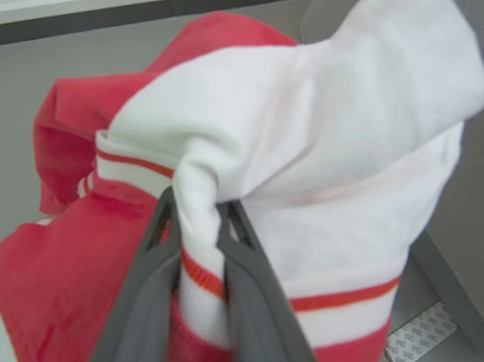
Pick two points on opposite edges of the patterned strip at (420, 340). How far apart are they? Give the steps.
Actual span ≈ 4.4 cm
Endpoints: (408, 322), (428, 352)
Apparent span = √((428 - 408)² + (352 - 322)²) = 36 px
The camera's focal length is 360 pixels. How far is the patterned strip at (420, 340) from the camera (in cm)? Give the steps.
Distance = focal length × actual span / apparent span = 360 × 4.4 / 36 = 44.0 cm
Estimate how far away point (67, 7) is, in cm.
55.9
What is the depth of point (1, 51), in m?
0.56
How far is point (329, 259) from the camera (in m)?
0.10
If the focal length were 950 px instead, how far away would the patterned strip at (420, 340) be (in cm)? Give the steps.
Distance = focal length × actual span / apparent span = 950 × 4.4 / 36 = 116.1 cm
